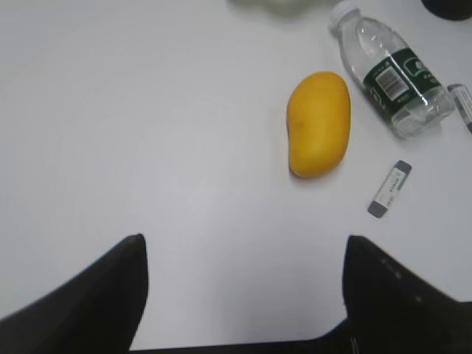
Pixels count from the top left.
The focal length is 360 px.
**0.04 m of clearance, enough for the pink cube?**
Can't see any pink cube.

